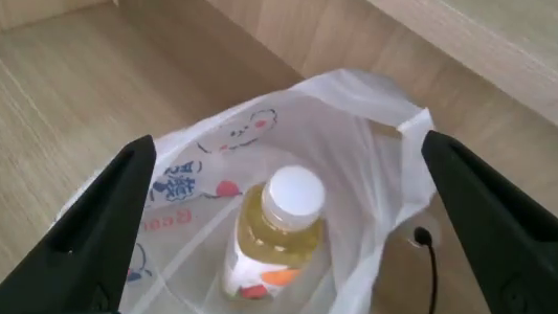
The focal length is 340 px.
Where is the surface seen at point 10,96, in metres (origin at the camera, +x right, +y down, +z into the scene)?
(-0.300, -0.068, 0.361)

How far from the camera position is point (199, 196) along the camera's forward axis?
14.30 inches

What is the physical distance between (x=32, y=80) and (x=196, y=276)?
0.977 feet

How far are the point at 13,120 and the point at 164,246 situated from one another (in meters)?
0.21

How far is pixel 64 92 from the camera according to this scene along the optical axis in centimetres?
38.2

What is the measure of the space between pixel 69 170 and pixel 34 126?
0.07 meters

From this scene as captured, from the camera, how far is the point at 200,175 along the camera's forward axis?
361mm

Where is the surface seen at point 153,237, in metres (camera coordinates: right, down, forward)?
(-0.130, 0.083, 0.342)

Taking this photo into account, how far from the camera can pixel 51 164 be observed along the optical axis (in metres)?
0.33

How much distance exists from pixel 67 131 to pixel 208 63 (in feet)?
0.66

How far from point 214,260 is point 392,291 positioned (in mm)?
189

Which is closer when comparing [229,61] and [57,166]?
[57,166]

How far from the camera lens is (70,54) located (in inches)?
16.34

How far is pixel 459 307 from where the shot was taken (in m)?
0.36

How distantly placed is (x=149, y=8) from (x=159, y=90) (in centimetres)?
17.0

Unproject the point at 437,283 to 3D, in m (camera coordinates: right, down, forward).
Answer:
(0.172, 0.138, 0.377)

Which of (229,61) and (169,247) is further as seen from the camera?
(229,61)

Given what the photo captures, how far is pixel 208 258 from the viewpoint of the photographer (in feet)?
1.13

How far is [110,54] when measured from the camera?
431 mm

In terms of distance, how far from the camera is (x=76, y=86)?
1.283 feet
